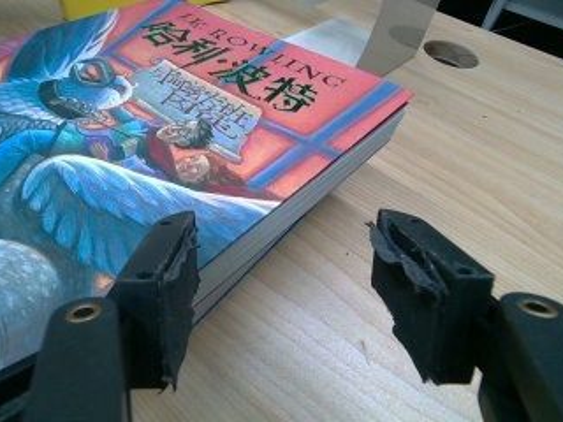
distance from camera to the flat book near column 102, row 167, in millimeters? 133 mm.
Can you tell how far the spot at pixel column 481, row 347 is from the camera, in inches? 2.8 in.
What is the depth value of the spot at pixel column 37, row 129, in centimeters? 14.1 cm.
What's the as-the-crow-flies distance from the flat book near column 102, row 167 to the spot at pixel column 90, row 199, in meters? 0.015 m.
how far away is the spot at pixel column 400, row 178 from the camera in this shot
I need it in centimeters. 23.3 cm.
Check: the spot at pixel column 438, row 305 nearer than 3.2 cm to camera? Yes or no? No.
